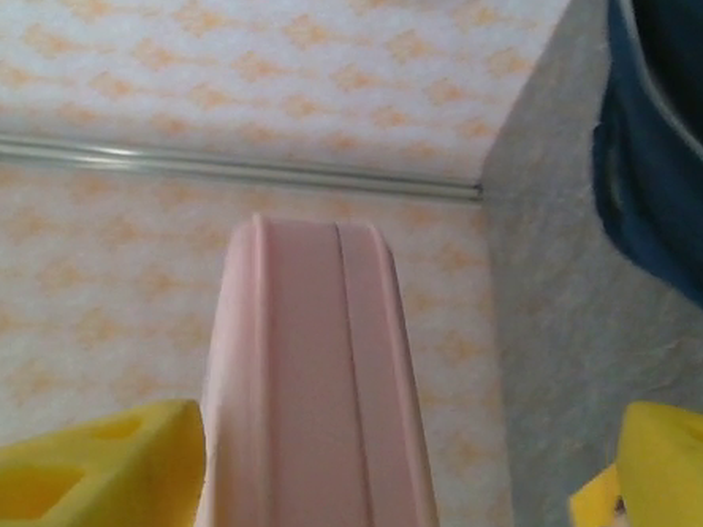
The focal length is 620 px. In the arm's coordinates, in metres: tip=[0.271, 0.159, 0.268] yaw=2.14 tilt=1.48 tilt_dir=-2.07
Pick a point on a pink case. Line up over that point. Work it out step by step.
Pink case: at (319, 491)
Where the gripper would land: (414, 430)
Gap right in the image ~ -0.002 m
Gap up in the image ~ -0.008 m
Image right, in the arm's axes = (cos(yaw), sin(yaw)) = (cos(2.14), sin(2.14)) = (-0.539, 0.842)
Image up, in the arm's axes = (-sin(yaw), cos(yaw)) = (-0.842, -0.539)
Move = gap right * image right + gap up * image up = -0.002 * (-0.539, 0.842) + (-0.008) * (-0.842, -0.539) = (0.008, 0.003) m
Target = tip + move = (0.271, 0.159) + (0.008, 0.003) = (0.279, 0.162) m
Distance to move = sqrt(0.008**2 + 0.003**2) = 0.009 m
Already lined up (within 0.02 m)? 0.009 < 0.02, so yes
